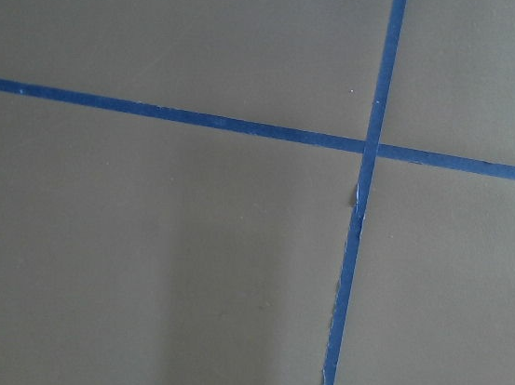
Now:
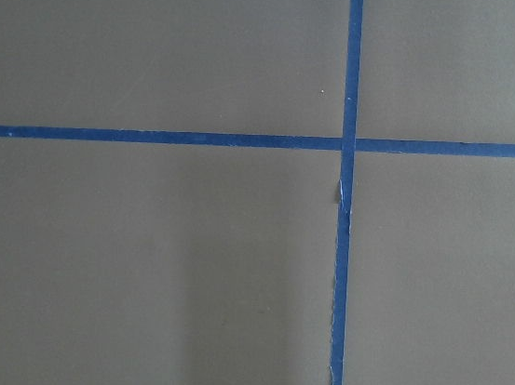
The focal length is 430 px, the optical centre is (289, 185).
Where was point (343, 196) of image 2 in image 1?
[358, 200]
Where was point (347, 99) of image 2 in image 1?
[376, 102]
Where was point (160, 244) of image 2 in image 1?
[165, 225]
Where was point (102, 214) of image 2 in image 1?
[108, 187]
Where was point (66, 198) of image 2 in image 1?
[72, 166]
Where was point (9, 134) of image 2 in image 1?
[20, 91]
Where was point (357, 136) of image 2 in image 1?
[380, 141]
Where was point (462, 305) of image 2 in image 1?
[463, 324]
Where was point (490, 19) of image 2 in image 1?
out of view
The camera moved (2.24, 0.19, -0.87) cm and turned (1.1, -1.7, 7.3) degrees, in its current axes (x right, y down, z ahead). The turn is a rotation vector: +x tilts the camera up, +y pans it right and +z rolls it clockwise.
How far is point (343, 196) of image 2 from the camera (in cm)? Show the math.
Same point in image 1: (358, 200)
Lens distortion: small
Corrected for the turn = (358, 200) rotated by (-1.1, 1.7, -7.3) degrees = (373, 199)
Disparity in x = 373 - 343 = 30 px
Pixels from centre = 373 - 289 = 84 px
Depth = (focal length * move right - pixels from centre * move ahead) / disparity = (430 * 2.24 - 84 * (-0.87)) / 30 = (963.2 - (-73.08)) / 30 = 1036.28 / 30 = 34.5 cm
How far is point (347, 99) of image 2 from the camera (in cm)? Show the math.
Same point in image 1: (376, 102)
Lens distortion: small
Corrected for the turn = (376, 102) rotated by (-1.1, 1.7, -7.3) degrees = (378, 99)
Disparity in x = 378 - 347 = 31 px
Pixels from centre = 378 - 289 = 89 px
Depth = (focal length * move right - pixels from centre * move ahead) / disparity = (430 * 2.24 - 89 * (-0.87)) / 31 = (963.2 - (-77.43)) / 31 = 1040.63 / 31 = 33.6 cm
